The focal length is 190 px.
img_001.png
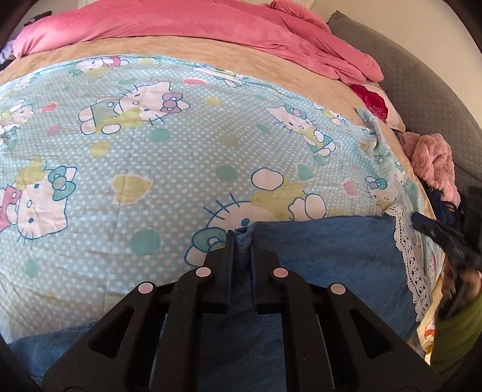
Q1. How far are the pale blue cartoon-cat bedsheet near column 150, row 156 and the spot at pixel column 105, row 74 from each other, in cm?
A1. The distance is about 20 centimetres.

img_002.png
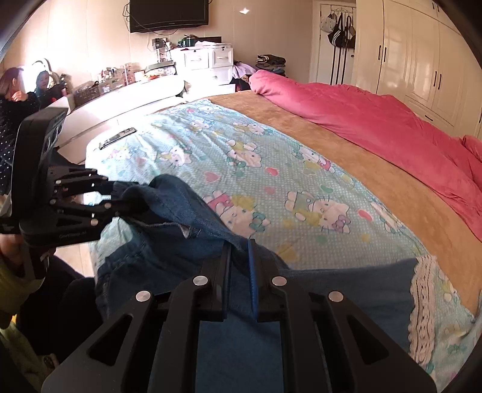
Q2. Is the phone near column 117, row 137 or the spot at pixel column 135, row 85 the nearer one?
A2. The phone near column 117, row 137 is closer to the camera.

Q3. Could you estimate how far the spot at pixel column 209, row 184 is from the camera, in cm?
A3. It's roughly 37 centimetres from the lens.

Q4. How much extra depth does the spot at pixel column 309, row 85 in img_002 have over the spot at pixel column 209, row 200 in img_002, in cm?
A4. Depth difference is 36 centimetres.

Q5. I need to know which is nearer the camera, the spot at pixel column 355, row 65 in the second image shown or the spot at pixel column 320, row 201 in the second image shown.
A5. The spot at pixel column 320, row 201 in the second image shown sits closer.

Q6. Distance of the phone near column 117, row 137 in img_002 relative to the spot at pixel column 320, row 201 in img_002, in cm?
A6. About 69 centimetres apart.

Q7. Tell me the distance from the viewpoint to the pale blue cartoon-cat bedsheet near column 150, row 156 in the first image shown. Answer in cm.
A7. I'd estimate 15 centimetres.

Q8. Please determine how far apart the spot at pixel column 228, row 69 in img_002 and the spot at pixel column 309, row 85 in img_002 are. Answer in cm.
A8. Best guess: 112 centimetres.

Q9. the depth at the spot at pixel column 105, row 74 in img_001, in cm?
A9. 18 centimetres.

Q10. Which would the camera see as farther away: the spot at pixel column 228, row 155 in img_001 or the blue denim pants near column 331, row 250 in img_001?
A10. I'd go with the spot at pixel column 228, row 155 in img_001.

